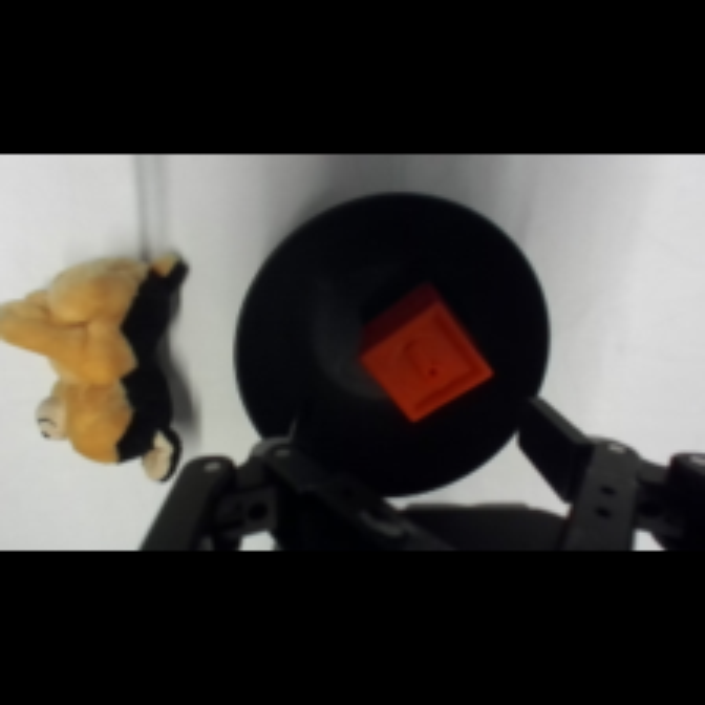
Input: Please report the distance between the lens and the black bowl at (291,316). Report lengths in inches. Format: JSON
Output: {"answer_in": 9.7}
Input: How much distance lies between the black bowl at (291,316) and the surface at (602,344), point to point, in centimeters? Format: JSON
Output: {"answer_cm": 22.6}
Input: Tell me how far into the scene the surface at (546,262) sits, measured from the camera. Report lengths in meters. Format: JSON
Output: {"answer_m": 0.261}
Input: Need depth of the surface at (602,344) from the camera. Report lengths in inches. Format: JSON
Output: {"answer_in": 11.0}
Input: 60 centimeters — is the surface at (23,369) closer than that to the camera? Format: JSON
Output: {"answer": true}
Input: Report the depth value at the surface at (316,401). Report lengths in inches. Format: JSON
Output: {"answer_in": 10.4}
